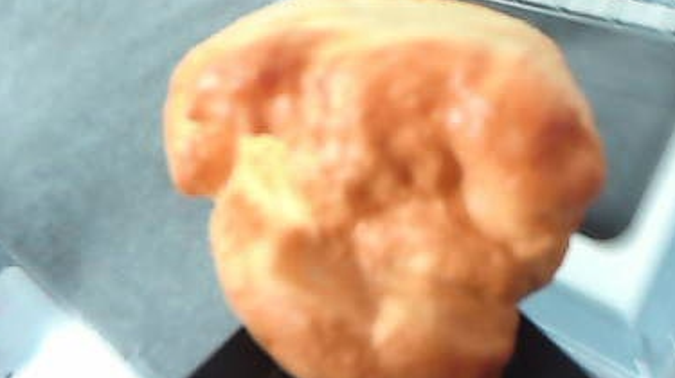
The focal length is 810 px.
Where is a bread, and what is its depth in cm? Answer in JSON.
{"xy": [395, 146], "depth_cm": 7.9}
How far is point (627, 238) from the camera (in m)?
0.344
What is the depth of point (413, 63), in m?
0.082
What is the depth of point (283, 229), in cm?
7.9
